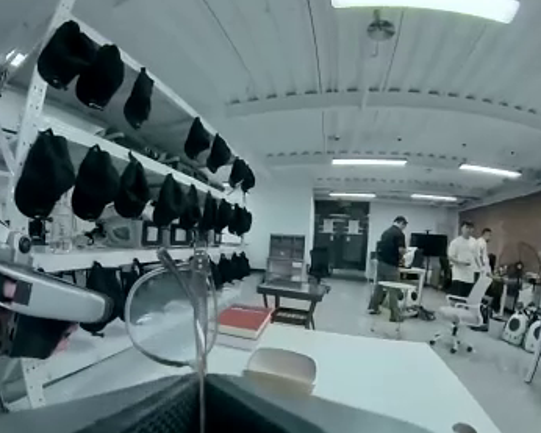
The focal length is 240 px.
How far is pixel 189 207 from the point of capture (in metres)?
1.213

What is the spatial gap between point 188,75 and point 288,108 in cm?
122.0

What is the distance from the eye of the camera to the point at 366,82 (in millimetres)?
2398

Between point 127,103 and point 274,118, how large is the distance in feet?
9.476

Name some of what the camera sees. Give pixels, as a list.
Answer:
- glasses [171, 313]

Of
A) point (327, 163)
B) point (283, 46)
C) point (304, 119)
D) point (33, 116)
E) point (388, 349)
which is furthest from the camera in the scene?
point (327, 163)

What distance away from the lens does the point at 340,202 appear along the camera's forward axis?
5.441 metres

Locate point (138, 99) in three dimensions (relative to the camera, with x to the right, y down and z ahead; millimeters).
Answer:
(-484, -479, 794)

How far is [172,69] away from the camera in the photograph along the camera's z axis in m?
2.199

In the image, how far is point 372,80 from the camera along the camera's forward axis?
2544mm

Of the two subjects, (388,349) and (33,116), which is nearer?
(33,116)

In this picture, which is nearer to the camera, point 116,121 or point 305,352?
point 305,352

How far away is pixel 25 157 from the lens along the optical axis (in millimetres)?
410

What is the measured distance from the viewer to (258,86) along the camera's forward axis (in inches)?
105.76

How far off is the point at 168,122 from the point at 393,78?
97.14 inches

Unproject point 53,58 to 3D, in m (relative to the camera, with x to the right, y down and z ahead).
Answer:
(-0.572, -0.493, 0.444)

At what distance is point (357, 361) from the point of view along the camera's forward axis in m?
0.645

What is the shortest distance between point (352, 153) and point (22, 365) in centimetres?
513.2
